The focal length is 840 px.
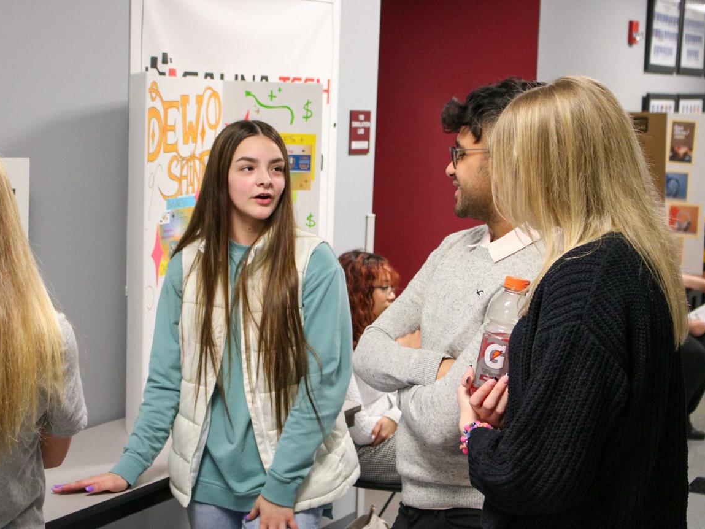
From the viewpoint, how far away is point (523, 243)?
1.85 meters

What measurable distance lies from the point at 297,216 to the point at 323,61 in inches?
33.2

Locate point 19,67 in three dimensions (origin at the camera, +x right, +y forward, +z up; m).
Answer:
(-0.99, 2.49, 0.59)

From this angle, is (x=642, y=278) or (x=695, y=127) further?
(x=695, y=127)

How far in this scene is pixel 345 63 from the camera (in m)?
3.68

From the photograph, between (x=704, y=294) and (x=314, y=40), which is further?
(x=704, y=294)

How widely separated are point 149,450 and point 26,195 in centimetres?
86

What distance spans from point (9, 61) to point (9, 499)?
4.81ft

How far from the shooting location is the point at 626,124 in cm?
128

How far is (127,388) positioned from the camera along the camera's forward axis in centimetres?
273

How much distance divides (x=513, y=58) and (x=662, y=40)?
3.09 metres

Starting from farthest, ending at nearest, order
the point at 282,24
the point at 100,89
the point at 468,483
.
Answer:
the point at 282,24 → the point at 100,89 → the point at 468,483

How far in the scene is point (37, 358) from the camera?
143 cm

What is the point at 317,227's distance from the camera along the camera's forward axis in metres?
3.13

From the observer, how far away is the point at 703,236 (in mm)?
6200

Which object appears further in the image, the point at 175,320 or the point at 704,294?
the point at 704,294

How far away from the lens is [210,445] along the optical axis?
2.01m

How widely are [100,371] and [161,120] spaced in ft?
2.87

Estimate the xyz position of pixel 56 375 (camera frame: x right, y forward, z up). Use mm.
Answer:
(-521, 1473, -196)

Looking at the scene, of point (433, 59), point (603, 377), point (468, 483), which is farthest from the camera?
point (433, 59)

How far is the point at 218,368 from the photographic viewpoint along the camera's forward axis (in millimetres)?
2014

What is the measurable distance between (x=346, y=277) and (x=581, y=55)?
4.47 meters

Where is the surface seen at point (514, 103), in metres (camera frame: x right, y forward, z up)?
(0.25, 1.29, 0.25)
